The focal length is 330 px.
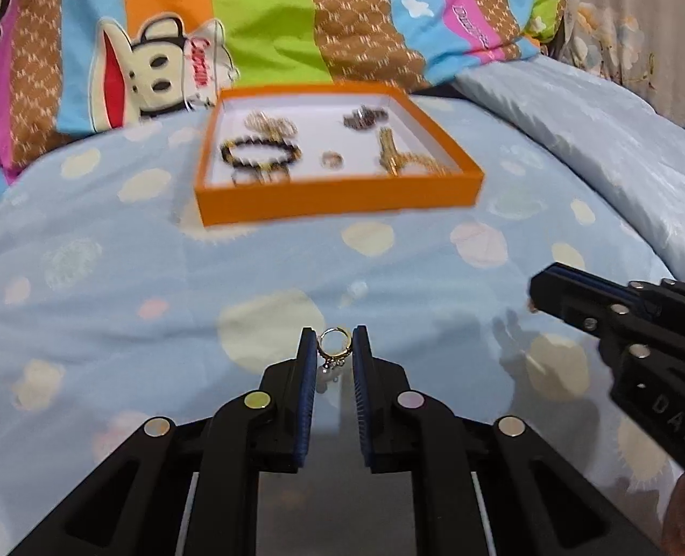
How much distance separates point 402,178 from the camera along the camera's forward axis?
0.212m

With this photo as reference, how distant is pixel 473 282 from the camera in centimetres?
19.7

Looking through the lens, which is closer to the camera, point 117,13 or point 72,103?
point 117,13

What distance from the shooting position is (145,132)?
289 mm

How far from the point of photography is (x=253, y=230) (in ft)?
0.682

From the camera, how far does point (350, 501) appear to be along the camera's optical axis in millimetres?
117

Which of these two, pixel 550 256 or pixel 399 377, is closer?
pixel 399 377

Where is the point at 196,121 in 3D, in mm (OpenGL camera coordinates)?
(-159, 169, -307)

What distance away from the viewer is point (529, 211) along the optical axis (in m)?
0.253

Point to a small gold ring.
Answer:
(333, 342)

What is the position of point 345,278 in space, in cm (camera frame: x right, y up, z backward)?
(0.2, 0.0, -18.9)

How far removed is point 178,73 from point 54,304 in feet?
1.122

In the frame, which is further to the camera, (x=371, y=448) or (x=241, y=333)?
(x=241, y=333)

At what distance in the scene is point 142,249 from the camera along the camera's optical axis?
190mm

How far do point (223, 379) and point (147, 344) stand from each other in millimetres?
47

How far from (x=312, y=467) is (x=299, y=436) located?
7.0 cm

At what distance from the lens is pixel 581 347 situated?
0.169m

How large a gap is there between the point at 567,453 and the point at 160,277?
0.251 m
